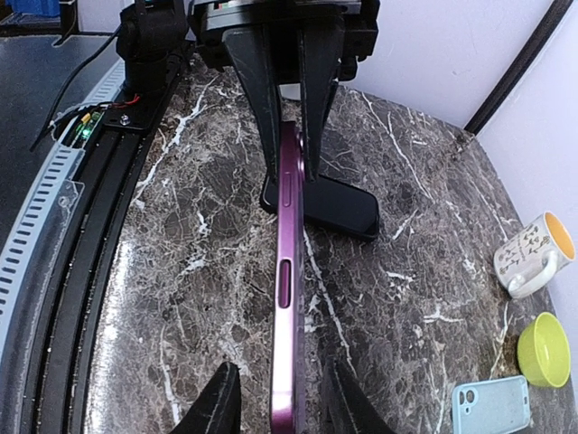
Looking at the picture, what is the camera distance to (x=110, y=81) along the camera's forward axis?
0.410 metres

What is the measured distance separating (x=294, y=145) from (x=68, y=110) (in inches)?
15.44

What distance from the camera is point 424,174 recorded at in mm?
492

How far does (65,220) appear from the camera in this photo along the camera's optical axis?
26.8 centimetres

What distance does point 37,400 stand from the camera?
17.1 cm

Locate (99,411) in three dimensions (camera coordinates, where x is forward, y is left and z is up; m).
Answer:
(0.187, 0.147, -0.157)

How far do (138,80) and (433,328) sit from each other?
50.0 centimetres

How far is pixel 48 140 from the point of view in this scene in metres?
0.316

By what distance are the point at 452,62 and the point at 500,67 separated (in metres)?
0.156

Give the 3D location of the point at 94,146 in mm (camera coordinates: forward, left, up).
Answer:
(335, 235, 90)

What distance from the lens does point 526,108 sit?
0.552 m

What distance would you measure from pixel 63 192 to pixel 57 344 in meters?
0.166

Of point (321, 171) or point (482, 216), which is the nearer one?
point (321, 171)

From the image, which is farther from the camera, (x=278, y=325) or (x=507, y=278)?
(x=507, y=278)

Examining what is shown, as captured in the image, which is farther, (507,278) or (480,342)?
(507,278)

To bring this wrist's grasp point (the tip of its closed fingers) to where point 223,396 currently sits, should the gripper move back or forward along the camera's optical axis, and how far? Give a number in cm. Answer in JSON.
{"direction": "back", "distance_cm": 2.3}

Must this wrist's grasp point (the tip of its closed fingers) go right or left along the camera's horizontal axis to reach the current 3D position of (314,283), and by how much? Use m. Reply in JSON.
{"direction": "right", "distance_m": 0.035}

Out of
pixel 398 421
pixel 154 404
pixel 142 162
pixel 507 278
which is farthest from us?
pixel 507 278

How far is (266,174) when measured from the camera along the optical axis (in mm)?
372

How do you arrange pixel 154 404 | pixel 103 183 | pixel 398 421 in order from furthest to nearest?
pixel 103 183 → pixel 398 421 → pixel 154 404

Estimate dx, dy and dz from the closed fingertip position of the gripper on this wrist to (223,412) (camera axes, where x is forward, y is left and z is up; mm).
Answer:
(-29, 14, 5)

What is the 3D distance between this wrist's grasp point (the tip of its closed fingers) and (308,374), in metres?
0.189

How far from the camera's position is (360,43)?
0.504 feet

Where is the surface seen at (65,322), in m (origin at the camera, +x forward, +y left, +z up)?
(0.218, 0.191, -0.093)

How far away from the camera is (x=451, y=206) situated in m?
0.462

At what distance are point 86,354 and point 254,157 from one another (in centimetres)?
29.9

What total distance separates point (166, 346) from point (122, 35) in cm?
36.1
